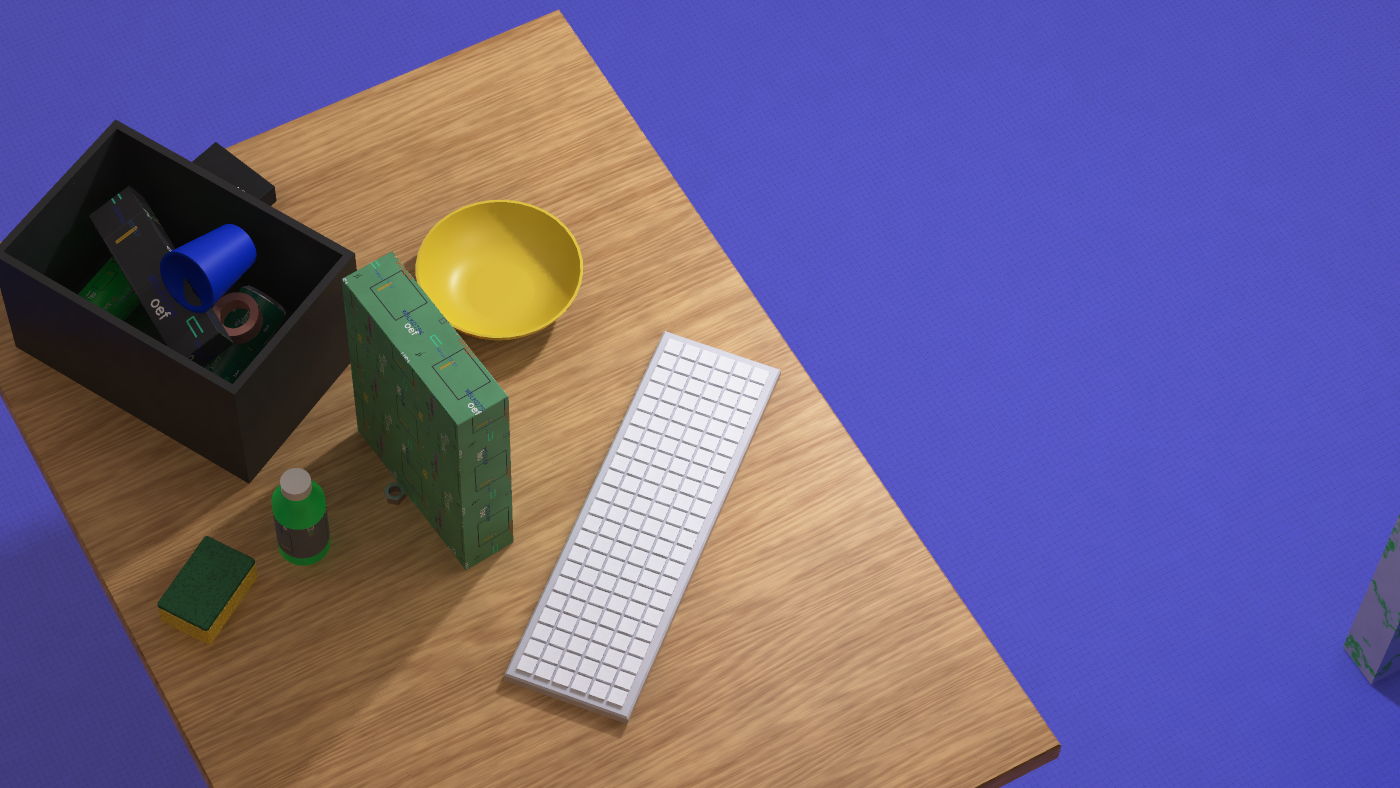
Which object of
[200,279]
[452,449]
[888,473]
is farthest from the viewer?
[888,473]

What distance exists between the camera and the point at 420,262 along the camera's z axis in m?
3.40

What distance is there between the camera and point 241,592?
10.552 feet

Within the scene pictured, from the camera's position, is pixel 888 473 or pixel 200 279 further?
pixel 888 473

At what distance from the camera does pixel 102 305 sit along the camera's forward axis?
3.35m

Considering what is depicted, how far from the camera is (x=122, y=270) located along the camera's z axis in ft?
10.80

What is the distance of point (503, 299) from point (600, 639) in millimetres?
423

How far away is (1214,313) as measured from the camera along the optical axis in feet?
14.93

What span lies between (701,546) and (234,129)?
1643 mm

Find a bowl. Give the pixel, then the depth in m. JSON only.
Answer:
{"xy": [500, 269], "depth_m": 3.445}

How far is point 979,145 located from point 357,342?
1720mm

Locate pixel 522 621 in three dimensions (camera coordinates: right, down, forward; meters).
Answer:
(-0.176, 0.225, 3.226)

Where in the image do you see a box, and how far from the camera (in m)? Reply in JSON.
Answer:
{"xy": [430, 410], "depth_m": 3.071}

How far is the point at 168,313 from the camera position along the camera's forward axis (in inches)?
128.42

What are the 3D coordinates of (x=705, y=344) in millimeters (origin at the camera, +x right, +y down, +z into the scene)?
(6, -52, 3407)

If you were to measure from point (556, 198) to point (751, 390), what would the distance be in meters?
0.33

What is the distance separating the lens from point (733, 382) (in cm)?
336.3

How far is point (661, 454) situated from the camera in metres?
3.31

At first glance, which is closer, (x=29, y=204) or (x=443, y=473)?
(x=443, y=473)
